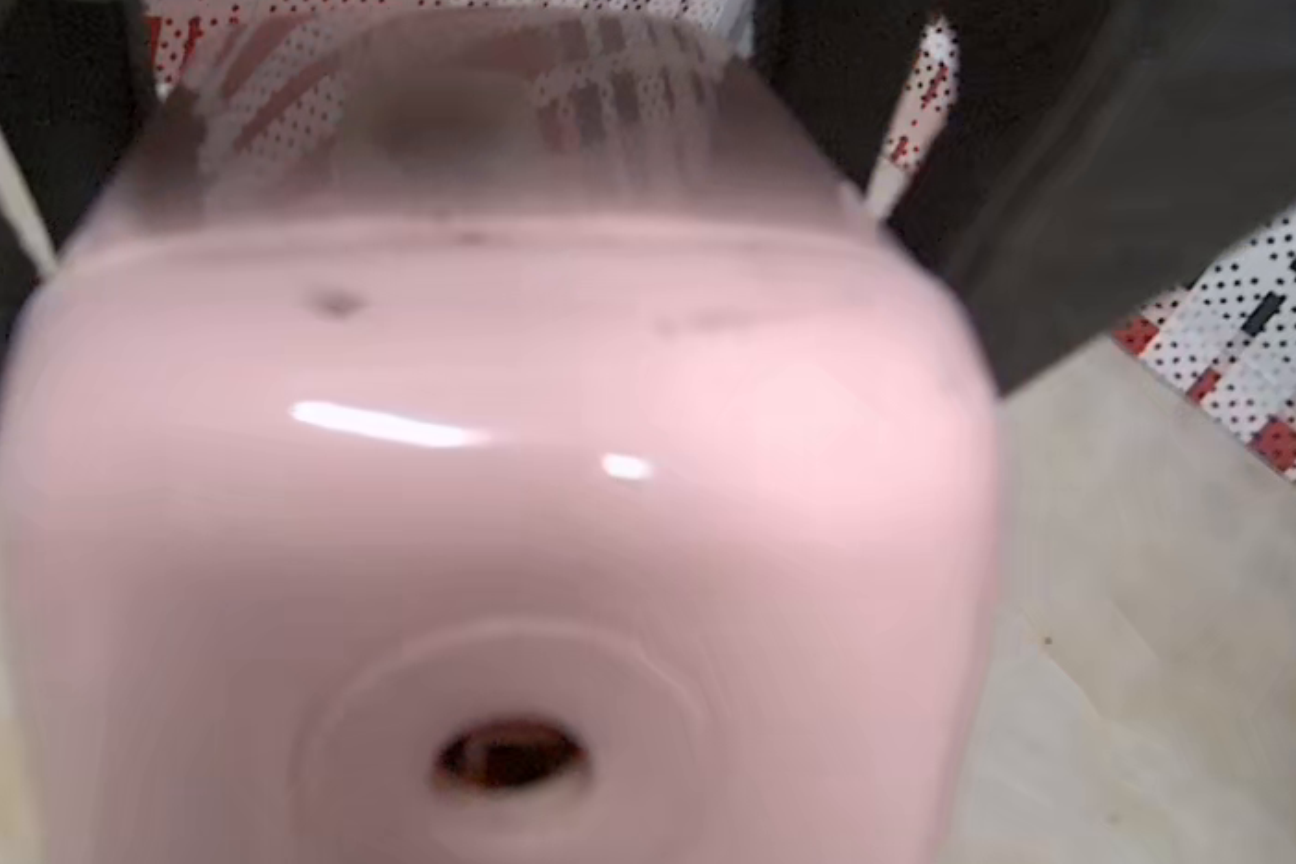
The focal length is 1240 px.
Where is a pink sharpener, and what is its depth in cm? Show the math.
Pixel: (492, 586)
Endpoints: (18, 707), (991, 623)
Apparent size = sqrt((991 - 18)^2 + (707 - 623)^2) = 977 px
True size ≈ 5.0 cm
Distance = focal length * true size / apparent size = 1240 * 5.0 / 977 = 6.3 cm
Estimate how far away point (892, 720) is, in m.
0.064
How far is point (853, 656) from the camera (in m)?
0.062
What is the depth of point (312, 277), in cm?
6.3
